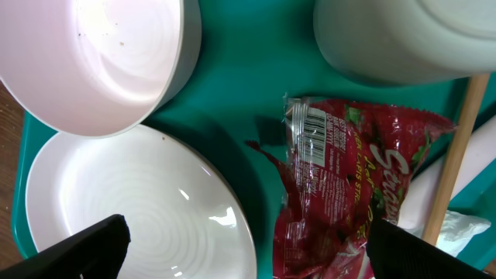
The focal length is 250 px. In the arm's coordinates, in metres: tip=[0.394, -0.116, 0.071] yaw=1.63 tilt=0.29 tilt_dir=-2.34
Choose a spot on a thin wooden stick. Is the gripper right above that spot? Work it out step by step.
Thin wooden stick: pixel (477, 84)
Where the gripper would land: (269, 166)
Gap right in the picture ~ 0.098 m
Gap up in the picture ~ 0.053 m
Picture right, in the arm's axes = (cos(yaw), sin(yaw)) = (cos(1.63), sin(1.63)) = (-0.059, 0.998)
Picture up, in the arm's axes = (-sin(yaw), cos(yaw)) = (-0.998, -0.059)
Move = gap right * picture right + gap up * picture up = 0.098 * (-0.059, 0.998) + 0.053 * (-0.998, -0.059) = (-0.059, 0.095) m
Goal = tip + move = (0.394, -0.116) + (-0.059, 0.095) = (0.335, -0.021) m
Length of the move = sqrt((-0.059)**2 + 0.095**2) = 0.112 m
Lined up (within 0.02 m)? 0.112 >= 0.02, so no
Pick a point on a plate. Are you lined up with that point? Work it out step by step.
Plate: pixel (132, 174)
Where the gripper would land: (269, 166)
Gap right in the picture ~ -0.102 m
Gap up in the picture ~ -0.015 m
Picture right, in the arm's axes = (cos(yaw), sin(yaw)) = (cos(1.63), sin(1.63)) = (-0.059, 0.998)
Picture up, in the arm's axes = (-sin(yaw), cos(yaw)) = (-0.998, -0.059)
Move = gap right * picture right + gap up * picture up = -0.102 * (-0.059, 0.998) + (-0.015) * (-0.998, -0.059) = (0.021, -0.101) m
Goal = tip + move = (0.394, -0.116) + (0.021, -0.101) = (0.415, -0.217) m
Length of the move = sqrt(0.021**2 + (-0.101)**2) = 0.103 m
Lined up (within 0.02 m)? 0.103 >= 0.02, so no
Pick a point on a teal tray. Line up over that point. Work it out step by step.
Teal tray: pixel (262, 63)
Where the gripper would land: (269, 166)
Gap right in the picture ~ -0.005 m
Gap up in the picture ~ 0.063 m
Picture right, in the arm's axes = (cos(yaw), sin(yaw)) = (cos(1.63), sin(1.63)) = (-0.059, 0.998)
Picture up, in the arm's axes = (-sin(yaw), cos(yaw)) = (-0.998, -0.059)
Move = gap right * picture right + gap up * picture up = -0.005 * (-0.059, 0.998) + 0.063 * (-0.998, -0.059) = (-0.063, -0.009) m
Goal = tip + move = (0.394, -0.116) + (-0.063, -0.009) = (0.331, -0.125) m
Length of the move = sqrt((-0.063)**2 + (-0.009)**2) = 0.064 m
Already lined up (within 0.02 m)? 0.064 >= 0.02, so no
